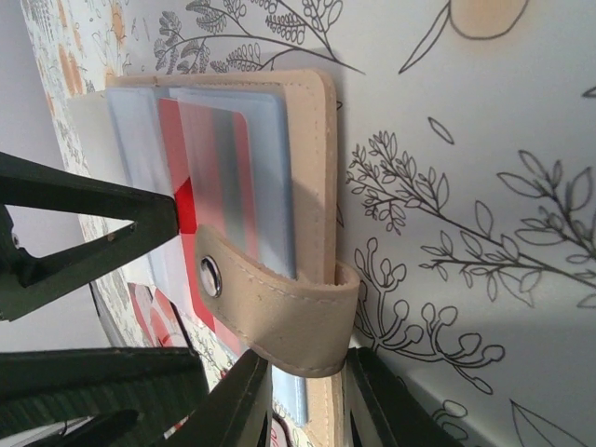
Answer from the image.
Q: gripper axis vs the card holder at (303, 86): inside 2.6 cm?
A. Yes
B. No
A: B.
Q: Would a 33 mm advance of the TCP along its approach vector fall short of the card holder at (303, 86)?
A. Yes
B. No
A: B.
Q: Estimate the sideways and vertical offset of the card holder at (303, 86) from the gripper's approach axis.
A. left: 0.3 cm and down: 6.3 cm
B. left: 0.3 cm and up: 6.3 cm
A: B.
